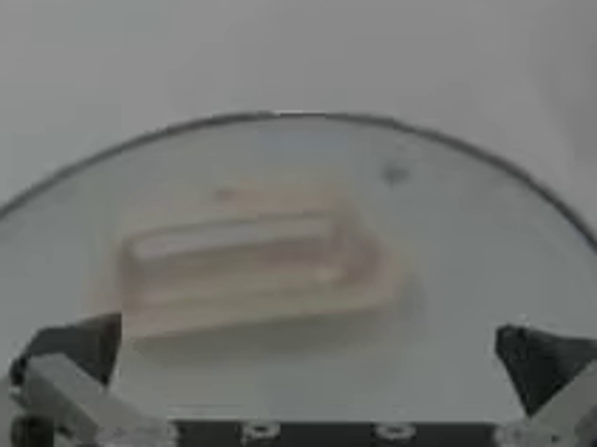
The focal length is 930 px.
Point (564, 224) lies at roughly 37.9 centimetres from the camera.
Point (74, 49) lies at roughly 52.9 centimetres from the camera.
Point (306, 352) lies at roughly 33.8 centimetres from the camera.
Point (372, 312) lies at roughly 35.0 centimetres from the camera.
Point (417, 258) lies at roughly 37.1 centimetres from the camera.
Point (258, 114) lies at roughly 45.4 centimetres from the camera.
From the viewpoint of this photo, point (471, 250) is 37.2 centimetres away.
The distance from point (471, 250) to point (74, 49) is 27.5 centimetres.
